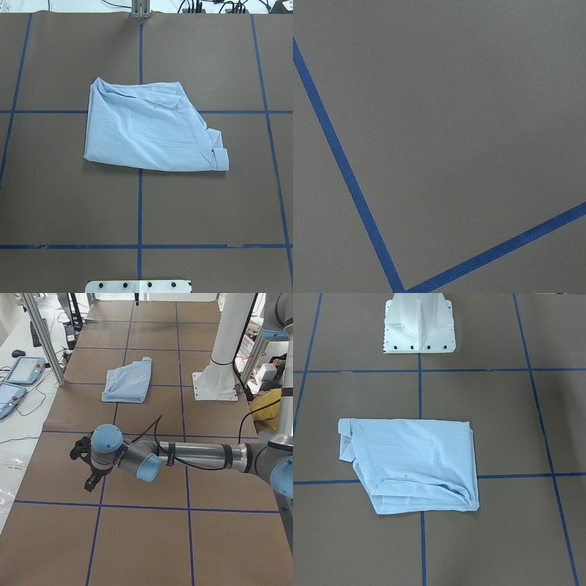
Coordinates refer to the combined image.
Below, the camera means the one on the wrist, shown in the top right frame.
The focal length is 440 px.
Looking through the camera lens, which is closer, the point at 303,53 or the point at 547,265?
the point at 547,265

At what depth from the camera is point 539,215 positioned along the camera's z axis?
0.392 m

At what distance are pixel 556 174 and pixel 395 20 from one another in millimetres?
220

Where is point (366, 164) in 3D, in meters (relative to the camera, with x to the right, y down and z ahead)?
(-0.068, 0.017, 0.405)

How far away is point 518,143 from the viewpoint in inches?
16.13

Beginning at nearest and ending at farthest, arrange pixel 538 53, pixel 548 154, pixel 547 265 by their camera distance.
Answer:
pixel 547 265 → pixel 548 154 → pixel 538 53

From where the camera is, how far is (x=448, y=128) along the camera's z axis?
414mm

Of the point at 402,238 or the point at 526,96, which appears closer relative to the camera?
the point at 402,238

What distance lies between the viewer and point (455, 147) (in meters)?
0.409

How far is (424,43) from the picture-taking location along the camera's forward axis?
43.9cm

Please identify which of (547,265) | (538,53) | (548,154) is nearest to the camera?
(547,265)

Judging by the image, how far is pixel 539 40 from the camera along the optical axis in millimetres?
438

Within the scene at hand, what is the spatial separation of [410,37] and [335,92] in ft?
0.308

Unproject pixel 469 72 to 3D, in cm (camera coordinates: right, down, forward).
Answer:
(3.0, -7.2, 43.0)

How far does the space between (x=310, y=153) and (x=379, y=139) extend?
67 mm

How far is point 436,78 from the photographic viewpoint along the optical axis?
0.428 metres

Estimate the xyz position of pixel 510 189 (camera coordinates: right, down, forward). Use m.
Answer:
(0.064, 0.039, 0.398)

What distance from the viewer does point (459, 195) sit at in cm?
39.7

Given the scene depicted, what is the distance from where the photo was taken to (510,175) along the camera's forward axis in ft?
1.319

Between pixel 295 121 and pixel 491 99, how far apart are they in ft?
0.624

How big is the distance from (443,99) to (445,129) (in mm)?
30

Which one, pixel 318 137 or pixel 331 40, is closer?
pixel 318 137

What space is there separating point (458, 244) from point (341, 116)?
16.4cm
